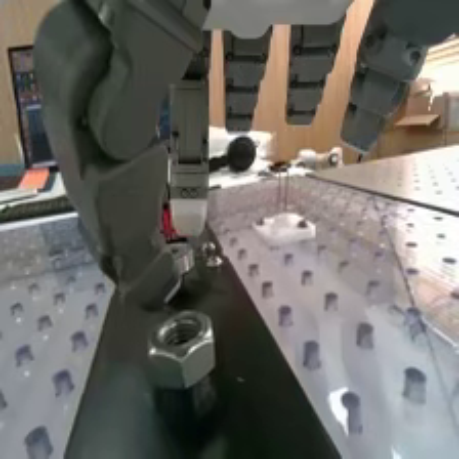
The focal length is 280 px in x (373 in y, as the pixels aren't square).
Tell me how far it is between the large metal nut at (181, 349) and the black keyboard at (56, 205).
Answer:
886 mm.
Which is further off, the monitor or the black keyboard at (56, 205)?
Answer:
The monitor.
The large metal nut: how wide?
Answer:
18 mm.
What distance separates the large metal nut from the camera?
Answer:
76 mm.
